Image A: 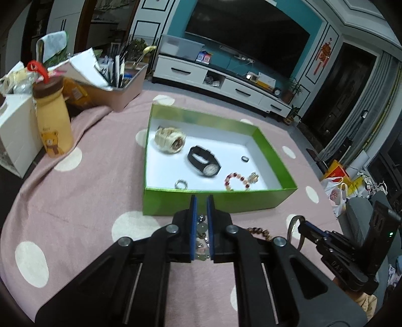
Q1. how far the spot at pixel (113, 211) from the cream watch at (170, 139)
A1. 163 millimetres

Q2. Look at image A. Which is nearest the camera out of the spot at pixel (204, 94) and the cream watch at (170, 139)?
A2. The cream watch at (170, 139)

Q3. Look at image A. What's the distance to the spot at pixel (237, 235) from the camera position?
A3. 74 millimetres

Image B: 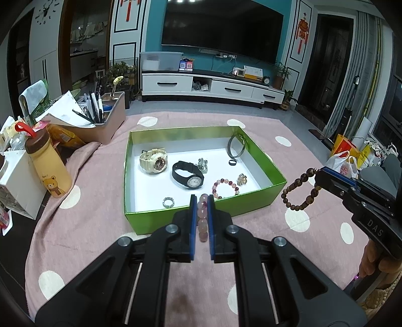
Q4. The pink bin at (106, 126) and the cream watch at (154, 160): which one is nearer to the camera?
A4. The cream watch

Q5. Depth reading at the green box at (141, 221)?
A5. 190 millimetres

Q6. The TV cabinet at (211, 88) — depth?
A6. 1777 millimetres

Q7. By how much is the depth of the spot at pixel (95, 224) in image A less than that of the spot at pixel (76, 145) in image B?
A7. 163 millimetres

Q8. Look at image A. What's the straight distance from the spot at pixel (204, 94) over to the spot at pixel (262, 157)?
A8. 1696 millimetres

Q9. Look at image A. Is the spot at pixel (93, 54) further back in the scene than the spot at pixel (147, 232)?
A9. Yes

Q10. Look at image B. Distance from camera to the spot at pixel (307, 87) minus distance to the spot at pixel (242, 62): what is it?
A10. 319 millimetres

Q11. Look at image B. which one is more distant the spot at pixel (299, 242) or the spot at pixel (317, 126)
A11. The spot at pixel (317, 126)

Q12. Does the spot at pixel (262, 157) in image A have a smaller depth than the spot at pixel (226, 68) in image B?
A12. Yes

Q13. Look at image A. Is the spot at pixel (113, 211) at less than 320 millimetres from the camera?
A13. Yes

